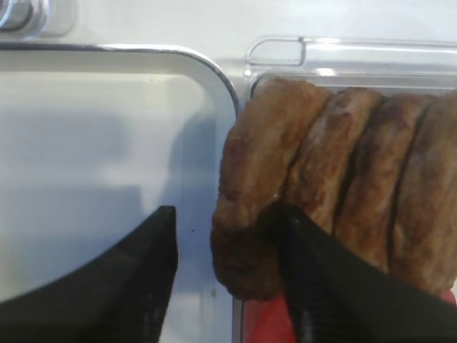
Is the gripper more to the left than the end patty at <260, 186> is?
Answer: Yes
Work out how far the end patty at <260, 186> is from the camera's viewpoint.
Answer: 114 millimeters or so.
